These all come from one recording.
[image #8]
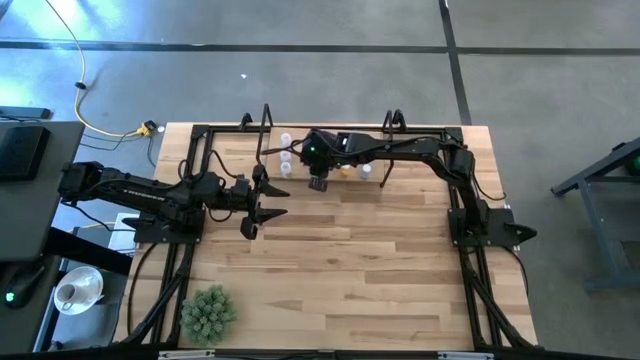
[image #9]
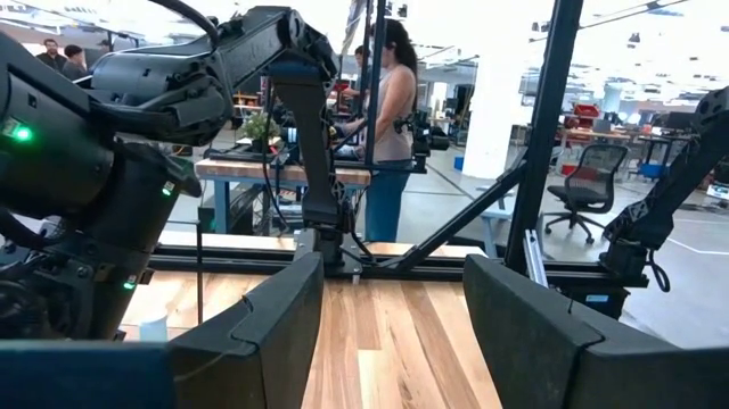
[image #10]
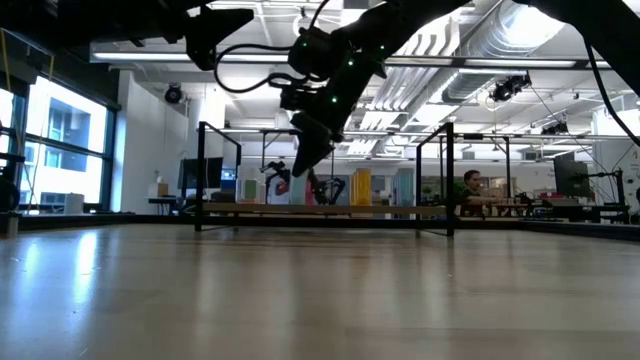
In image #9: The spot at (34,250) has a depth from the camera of 0.19 metres.
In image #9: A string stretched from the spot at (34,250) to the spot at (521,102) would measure 4.94 metres.
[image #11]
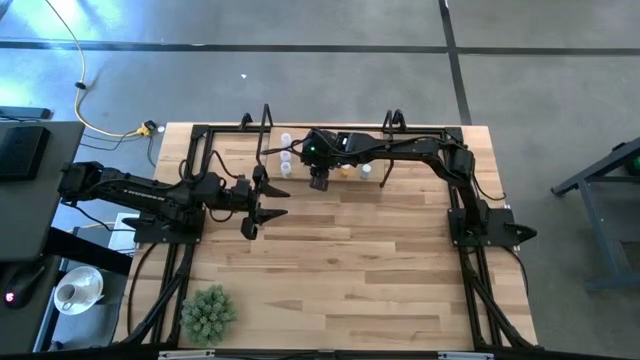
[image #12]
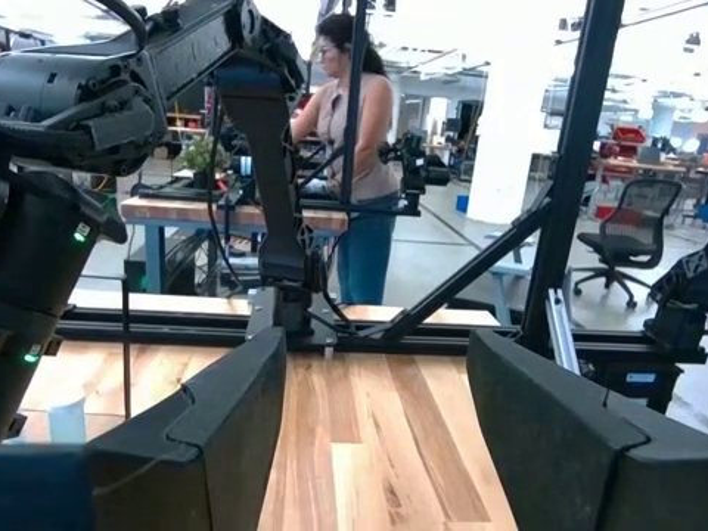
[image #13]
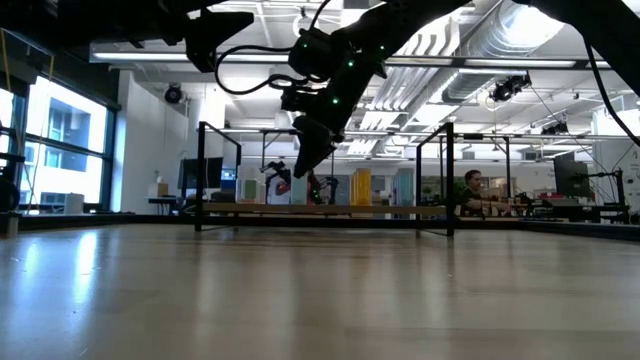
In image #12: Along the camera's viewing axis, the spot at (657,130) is 4.51 metres out.
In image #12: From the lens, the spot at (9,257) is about 0.20 metres away.
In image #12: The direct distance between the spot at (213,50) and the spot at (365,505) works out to 0.38 metres.
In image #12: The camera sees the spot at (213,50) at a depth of 0.32 metres.
